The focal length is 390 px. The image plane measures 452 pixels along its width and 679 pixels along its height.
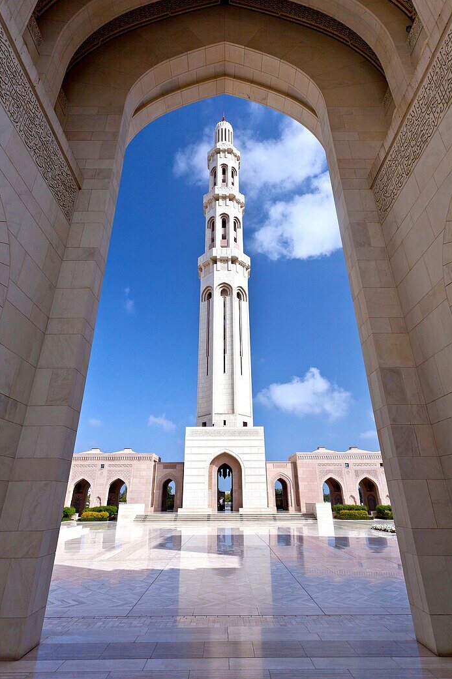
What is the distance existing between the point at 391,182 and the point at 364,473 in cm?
2471

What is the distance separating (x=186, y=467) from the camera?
20641 mm

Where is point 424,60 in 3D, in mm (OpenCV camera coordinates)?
(1905, -2674, 3685)

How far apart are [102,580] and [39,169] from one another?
5793 mm

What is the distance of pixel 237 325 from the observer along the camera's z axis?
77.8 ft

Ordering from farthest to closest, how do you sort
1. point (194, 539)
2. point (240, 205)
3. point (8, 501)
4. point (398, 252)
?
point (240, 205) → point (194, 539) → point (398, 252) → point (8, 501)

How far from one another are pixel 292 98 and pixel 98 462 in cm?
2457

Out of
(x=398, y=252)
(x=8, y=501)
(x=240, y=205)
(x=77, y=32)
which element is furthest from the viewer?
(x=240, y=205)

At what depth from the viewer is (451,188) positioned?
3314mm

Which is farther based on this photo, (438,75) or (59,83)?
(59,83)

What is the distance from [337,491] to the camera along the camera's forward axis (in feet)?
87.5

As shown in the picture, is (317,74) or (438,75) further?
(317,74)

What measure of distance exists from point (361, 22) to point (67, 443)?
21.6 feet

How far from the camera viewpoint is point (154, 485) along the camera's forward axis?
24.9m

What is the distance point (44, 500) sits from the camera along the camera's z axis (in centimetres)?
347

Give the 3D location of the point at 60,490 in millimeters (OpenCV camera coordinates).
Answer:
(-1596, 1458, 3749)

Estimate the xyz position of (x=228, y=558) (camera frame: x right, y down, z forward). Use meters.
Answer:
(0.05, 4.47, 7.90)

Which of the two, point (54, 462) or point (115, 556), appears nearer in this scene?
point (54, 462)

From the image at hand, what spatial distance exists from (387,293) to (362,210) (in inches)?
47.6

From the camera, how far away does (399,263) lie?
427 cm

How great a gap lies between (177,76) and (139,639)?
7.49 metres

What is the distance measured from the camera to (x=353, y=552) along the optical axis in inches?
344

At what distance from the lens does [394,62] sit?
4.87 m
